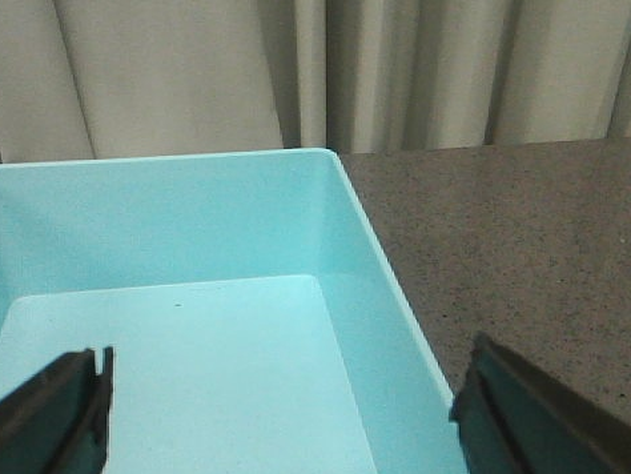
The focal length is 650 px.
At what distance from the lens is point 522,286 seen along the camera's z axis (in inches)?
19.24

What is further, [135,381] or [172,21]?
[172,21]

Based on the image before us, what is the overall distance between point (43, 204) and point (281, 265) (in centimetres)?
17.0

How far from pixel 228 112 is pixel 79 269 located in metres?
0.246

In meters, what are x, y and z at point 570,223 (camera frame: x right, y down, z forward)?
(0.216, -0.012, 0.571)

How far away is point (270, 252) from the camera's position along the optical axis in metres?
0.473

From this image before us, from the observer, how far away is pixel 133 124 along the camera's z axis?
0.629 m

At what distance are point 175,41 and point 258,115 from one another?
0.107 metres

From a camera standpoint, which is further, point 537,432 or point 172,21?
point 172,21

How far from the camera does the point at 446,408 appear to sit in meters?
0.246

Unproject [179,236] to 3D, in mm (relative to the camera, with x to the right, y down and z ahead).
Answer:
(-96, 0, 453)

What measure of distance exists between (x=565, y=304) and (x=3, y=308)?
0.388 meters

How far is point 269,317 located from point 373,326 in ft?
0.398

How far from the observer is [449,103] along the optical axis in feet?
2.262

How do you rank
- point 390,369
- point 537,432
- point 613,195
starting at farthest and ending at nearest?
point 613,195, point 390,369, point 537,432

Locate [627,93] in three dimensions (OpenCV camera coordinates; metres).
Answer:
(0.334, -0.153, 0.725)

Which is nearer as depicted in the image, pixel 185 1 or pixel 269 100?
pixel 185 1

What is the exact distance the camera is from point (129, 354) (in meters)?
0.410

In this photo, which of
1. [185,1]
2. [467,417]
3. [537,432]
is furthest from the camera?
[185,1]

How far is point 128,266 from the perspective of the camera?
1.504 feet

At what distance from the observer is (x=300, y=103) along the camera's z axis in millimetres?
663

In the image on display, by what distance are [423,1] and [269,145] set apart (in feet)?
0.680

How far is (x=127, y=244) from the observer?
0.449 meters
